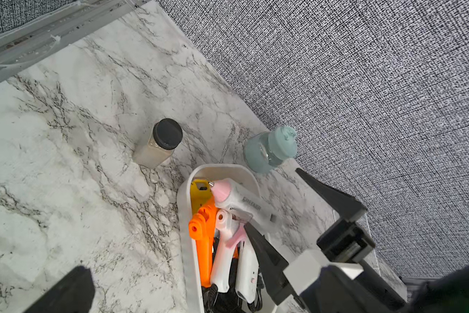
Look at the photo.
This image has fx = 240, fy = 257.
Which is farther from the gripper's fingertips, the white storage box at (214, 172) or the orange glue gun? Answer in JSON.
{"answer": "white storage box"}
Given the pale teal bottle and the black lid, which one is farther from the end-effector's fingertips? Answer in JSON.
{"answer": "pale teal bottle"}
